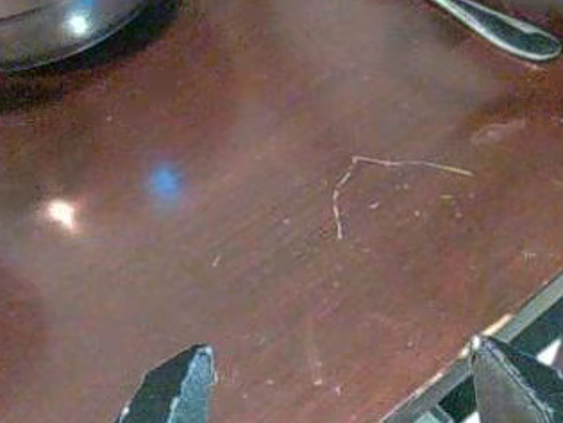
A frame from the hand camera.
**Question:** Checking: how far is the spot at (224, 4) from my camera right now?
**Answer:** It's about 13.9 inches away.

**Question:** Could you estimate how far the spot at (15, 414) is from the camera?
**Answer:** Maybe 8.9 inches.

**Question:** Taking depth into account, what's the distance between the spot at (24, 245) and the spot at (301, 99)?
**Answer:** roughly 4.9 inches

